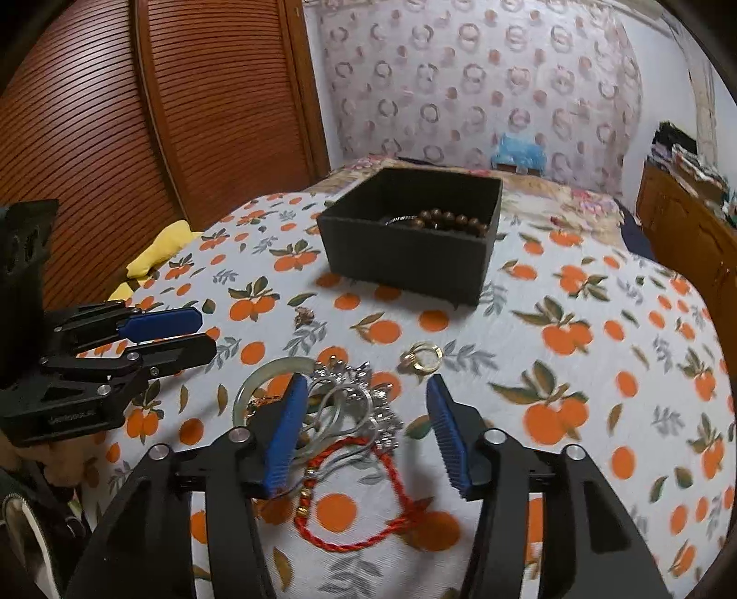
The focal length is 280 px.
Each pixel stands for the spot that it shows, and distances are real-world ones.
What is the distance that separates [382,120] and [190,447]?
2.260 meters

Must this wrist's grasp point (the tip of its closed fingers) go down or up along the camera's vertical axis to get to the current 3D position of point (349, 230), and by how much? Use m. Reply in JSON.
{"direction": "up", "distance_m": 0.095}

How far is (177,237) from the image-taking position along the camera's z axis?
554 millimetres

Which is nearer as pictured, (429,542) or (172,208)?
(429,542)

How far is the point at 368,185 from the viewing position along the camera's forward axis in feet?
0.845

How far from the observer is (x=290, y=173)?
1157 mm

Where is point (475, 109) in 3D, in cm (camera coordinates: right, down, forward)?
(73.8, -136.7, 147.3)

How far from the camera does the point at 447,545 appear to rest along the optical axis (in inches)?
3.69

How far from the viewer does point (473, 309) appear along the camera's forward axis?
0.196 m

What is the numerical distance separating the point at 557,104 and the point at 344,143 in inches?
66.54

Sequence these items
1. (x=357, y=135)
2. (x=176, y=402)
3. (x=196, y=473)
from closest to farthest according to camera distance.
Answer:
(x=196, y=473) < (x=176, y=402) < (x=357, y=135)

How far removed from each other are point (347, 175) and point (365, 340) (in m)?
1.228

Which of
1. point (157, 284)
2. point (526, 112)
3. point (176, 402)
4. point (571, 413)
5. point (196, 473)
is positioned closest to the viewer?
point (196, 473)

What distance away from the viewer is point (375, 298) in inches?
8.59

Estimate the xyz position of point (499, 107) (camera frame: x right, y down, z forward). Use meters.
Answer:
(0.889, -1.367, 1.387)

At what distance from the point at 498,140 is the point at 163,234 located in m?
2.001

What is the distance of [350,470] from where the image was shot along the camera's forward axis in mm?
129

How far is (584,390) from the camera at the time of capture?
0.133m

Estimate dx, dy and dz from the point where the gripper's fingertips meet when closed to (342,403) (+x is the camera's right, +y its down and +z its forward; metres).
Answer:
(-0.015, 0.017, 0.026)

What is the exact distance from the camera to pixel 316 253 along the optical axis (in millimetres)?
276

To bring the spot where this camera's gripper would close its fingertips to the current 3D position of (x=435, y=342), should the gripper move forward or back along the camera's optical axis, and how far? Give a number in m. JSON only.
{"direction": "forward", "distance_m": 0.051}

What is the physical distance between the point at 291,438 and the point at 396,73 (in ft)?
7.312

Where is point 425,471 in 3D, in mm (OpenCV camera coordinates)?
(29, 80, 124)

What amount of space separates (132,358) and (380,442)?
132 millimetres

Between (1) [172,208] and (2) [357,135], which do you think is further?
(2) [357,135]

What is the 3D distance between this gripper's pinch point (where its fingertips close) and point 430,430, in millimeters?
44

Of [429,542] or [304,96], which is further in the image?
[304,96]
